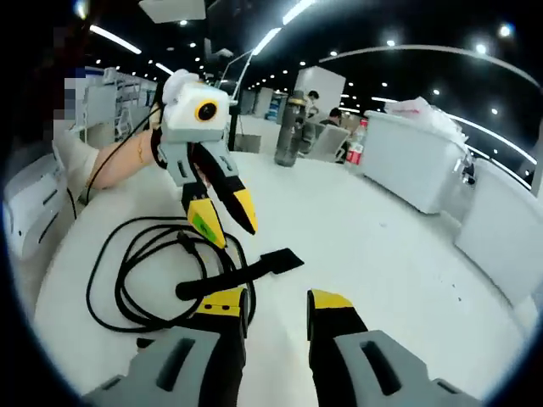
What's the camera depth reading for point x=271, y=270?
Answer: Approximately 18.9 cm.
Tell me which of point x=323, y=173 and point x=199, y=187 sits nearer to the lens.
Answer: Going with point x=199, y=187.
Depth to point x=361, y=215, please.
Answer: About 35.6 cm from the camera.
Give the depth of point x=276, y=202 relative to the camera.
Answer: About 33.9 cm.
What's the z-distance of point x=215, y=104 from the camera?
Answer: Depth: 16.3 cm.
